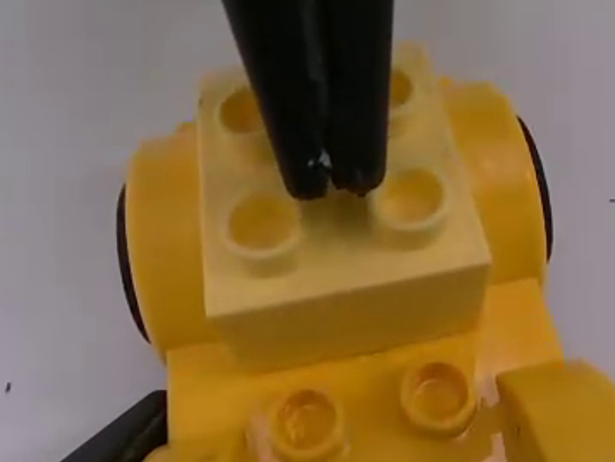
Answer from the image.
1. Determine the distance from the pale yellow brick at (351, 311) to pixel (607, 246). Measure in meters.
0.058 m.
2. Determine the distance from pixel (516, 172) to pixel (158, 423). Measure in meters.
0.057 m.
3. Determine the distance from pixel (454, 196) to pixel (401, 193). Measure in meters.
0.007 m.
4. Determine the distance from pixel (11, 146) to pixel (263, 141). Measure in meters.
0.078 m.
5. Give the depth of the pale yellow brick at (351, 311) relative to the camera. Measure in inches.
3.2 in.
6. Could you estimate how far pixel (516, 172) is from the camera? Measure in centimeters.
9.0 cm.
